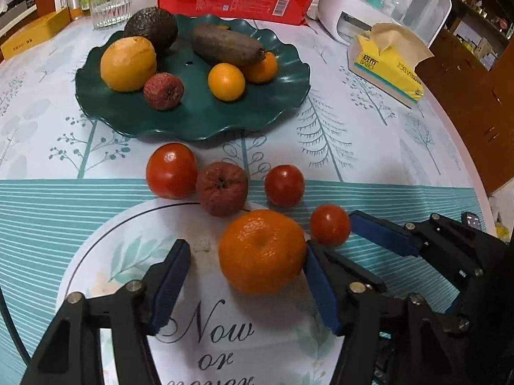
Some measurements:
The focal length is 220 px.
Check whether the width of the orange at (262, 252) is under 2.2 centimetres.
No

